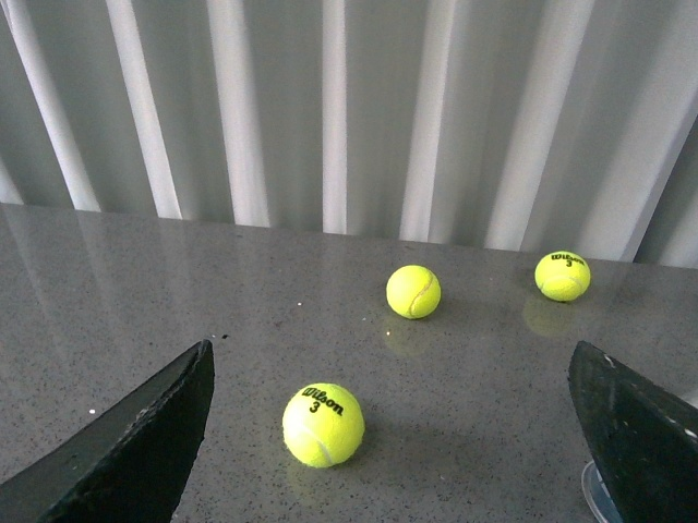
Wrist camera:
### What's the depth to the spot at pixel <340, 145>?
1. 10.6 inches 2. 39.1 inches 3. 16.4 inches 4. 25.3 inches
4.

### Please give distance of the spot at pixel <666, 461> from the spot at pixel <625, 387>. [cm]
1.3 centimetres

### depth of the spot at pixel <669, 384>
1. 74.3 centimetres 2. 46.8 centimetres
2.

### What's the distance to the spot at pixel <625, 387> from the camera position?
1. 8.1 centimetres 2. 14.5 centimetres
1.

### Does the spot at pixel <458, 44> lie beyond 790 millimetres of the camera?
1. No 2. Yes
1.

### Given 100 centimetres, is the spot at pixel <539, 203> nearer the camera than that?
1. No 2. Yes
2.

